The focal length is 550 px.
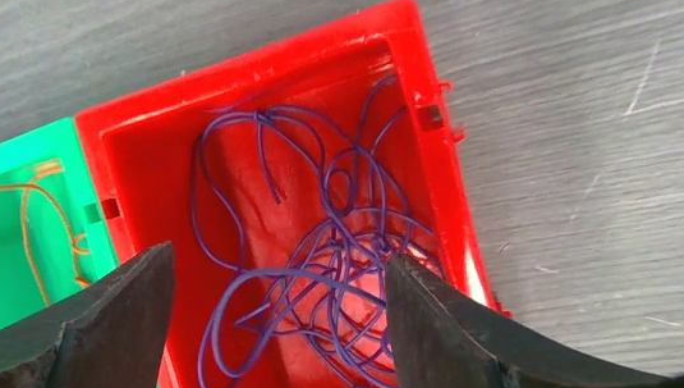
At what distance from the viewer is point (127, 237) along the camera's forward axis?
0.185 meters

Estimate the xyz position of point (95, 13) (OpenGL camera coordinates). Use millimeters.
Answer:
(-122, 89, -261)

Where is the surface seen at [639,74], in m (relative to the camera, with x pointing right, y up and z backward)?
(0.111, 0.045, -0.218)

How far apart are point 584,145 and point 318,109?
0.108 m

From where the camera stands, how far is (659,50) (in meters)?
0.216

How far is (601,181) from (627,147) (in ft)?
0.050

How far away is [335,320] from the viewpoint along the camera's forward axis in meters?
0.254

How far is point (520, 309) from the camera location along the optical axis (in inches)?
9.53

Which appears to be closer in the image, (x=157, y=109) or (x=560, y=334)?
(x=157, y=109)

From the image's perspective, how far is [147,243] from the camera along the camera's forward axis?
0.191m

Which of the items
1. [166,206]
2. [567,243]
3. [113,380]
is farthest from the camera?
[567,243]

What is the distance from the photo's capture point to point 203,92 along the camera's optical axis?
16.9 centimetres

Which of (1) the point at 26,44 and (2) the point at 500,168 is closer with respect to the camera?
(2) the point at 500,168

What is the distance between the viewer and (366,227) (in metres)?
0.246

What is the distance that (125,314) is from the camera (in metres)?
0.102

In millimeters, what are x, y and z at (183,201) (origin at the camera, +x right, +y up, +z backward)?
(-65, -3, -220)

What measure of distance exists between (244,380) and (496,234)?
123 millimetres

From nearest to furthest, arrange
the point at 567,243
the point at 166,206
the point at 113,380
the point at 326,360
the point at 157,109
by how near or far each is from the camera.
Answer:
the point at 113,380 → the point at 157,109 → the point at 166,206 → the point at 567,243 → the point at 326,360

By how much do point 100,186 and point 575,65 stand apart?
0.183m

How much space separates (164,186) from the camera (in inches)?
8.20

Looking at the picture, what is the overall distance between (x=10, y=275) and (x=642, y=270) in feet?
0.942

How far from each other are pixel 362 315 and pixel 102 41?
18.3cm
